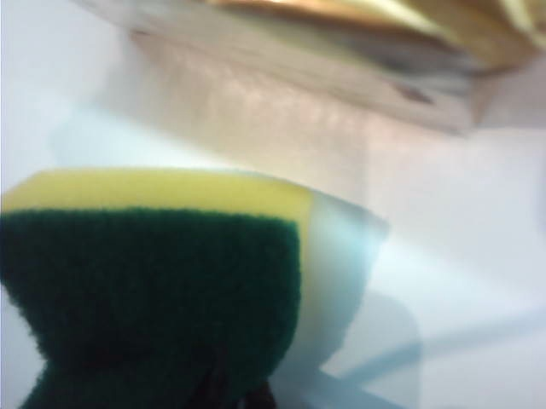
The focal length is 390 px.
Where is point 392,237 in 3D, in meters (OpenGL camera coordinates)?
(0.024, -0.007, -0.081)

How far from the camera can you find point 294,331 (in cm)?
9.2

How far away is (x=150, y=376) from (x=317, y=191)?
61 millimetres

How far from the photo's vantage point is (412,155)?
0.256ft

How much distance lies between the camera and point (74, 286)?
0.323 feet

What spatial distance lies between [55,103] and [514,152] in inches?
5.00

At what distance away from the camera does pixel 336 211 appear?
0.086m

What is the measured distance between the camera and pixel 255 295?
0.302ft

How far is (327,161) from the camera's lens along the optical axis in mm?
86

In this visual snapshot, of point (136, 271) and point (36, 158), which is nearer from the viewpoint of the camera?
point (136, 271)

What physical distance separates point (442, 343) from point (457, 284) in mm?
13

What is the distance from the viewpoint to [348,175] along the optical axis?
0.276ft

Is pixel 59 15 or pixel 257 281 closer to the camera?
pixel 257 281

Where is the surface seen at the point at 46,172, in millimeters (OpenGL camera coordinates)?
(-75, 10, -127)

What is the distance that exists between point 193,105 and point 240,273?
0.045 meters

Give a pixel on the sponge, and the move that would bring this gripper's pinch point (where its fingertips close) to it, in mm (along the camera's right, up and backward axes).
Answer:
[153, 281], offset (-22, 18, -1)

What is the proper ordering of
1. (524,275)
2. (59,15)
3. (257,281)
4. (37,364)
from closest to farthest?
1. (524,275)
2. (257,281)
3. (59,15)
4. (37,364)

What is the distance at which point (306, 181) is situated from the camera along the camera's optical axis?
0.089 meters
